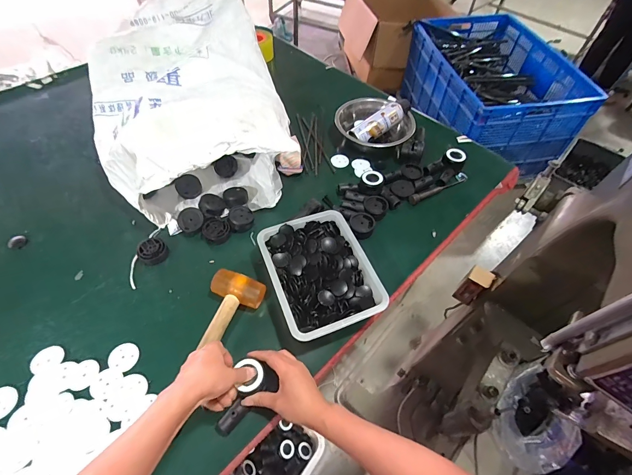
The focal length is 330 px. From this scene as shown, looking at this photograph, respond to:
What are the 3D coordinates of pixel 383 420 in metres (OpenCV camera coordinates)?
(0.254, 0.686, 1.228)

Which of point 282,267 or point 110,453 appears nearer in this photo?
point 110,453

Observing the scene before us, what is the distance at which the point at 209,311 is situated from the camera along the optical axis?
1.985 feet

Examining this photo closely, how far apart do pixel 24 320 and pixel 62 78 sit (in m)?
0.79

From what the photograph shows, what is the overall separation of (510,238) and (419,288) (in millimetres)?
616

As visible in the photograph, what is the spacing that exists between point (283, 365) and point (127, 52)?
83.5 centimetres

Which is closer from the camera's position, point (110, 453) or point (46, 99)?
point (110, 453)

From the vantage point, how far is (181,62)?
701mm

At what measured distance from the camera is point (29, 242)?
678 mm

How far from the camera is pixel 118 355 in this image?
547 mm

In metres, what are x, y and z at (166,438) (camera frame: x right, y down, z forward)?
(-0.158, 0.212, 0.345)

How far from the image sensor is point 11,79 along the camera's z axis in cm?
192.1

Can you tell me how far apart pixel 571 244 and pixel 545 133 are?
144.7cm

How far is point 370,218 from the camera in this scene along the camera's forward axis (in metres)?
0.71

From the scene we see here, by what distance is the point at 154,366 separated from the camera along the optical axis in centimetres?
54.8

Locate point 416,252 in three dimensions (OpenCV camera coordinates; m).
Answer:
(0.213, 0.032, 0.694)

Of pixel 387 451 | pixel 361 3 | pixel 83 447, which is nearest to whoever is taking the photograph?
pixel 387 451

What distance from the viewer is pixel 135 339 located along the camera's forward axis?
56.7cm

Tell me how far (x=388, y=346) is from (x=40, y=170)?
1.33m

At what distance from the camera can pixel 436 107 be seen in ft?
5.97

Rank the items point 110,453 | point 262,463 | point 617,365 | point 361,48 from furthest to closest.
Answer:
point 361,48, point 262,463, point 110,453, point 617,365

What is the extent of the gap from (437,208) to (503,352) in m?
0.33
